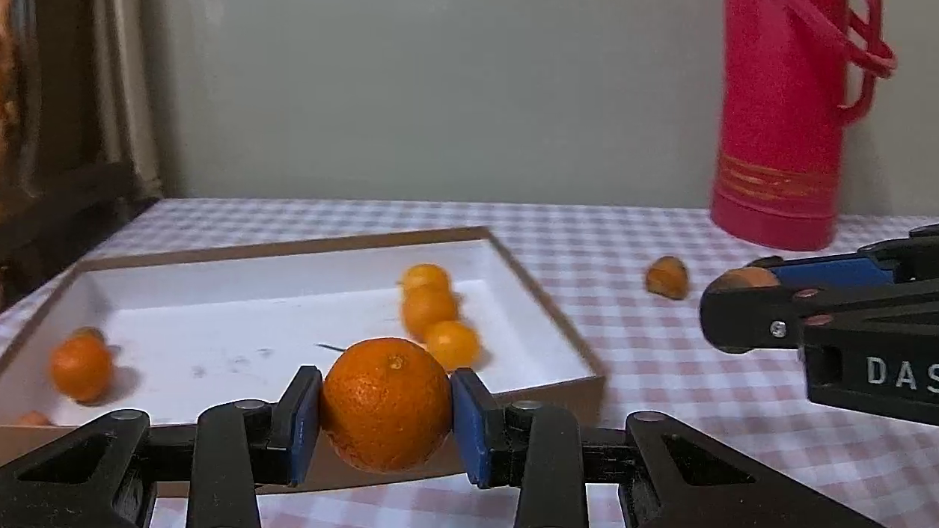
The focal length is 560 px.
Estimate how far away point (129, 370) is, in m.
0.333
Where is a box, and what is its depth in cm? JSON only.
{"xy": [202, 328], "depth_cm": 38.2}
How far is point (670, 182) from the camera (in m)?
0.603
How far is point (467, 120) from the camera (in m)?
0.637
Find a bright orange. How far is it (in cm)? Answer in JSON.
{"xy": [385, 396], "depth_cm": 13.1}
